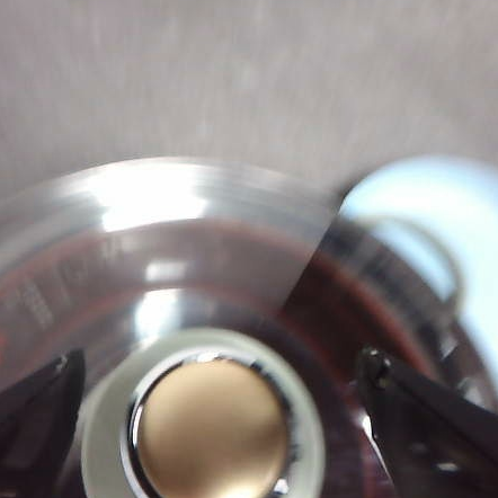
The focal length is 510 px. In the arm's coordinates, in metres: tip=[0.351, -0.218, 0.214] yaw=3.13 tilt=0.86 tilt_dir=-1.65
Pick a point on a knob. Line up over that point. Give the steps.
Knob: at (209, 435)
Spot straight below the gripper: (220, 371)
Error right in the picture ≈ -0.004 m
Error up in the picture ≈ -0.017 m
Picture right, in the arm's axes = (cos(yaw), sin(yaw)) = (cos(3.13), sin(3.13)) = (-1.000, 0.012)
Picture up, in the arm's axes = (-sin(yaw), cos(yaw)) = (-0.012, -1.000)
Move = error right · picture right + error up · picture up = -0.004 · (-1.000, 0.012) + (-0.017) · (-0.012, -1.000) = (0.004, 0.017) m
Goal = tip + move = (0.351, -0.218) + (0.004, 0.017) = (0.355, -0.201) m
Distance to move = √(0.004² + 0.017²) = 0.017 m
Lined up before the move (within 0.02 m)? 0.017 < 0.02, so yes
